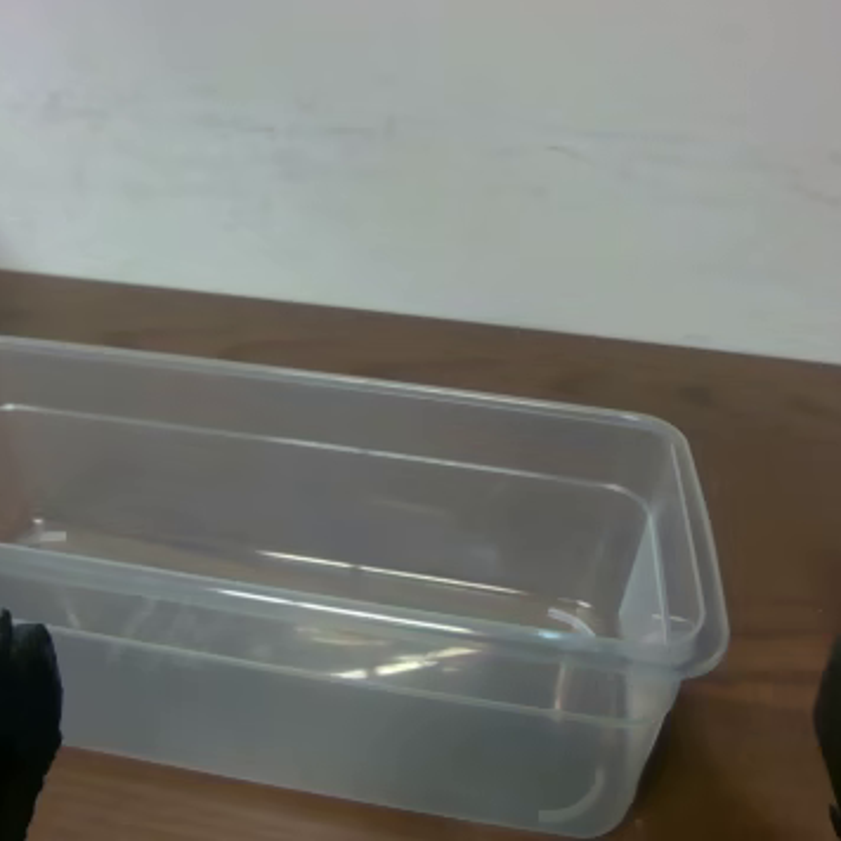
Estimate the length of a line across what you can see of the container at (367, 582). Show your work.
True span ≈ 15.4 cm
Edge pixels: (190, 766), (242, 363)
Span in the image = √((242 - 190)² + (766 - 363)²) = 406 px
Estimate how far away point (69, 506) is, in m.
0.368
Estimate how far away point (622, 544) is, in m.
0.320
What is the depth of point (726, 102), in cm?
52.0
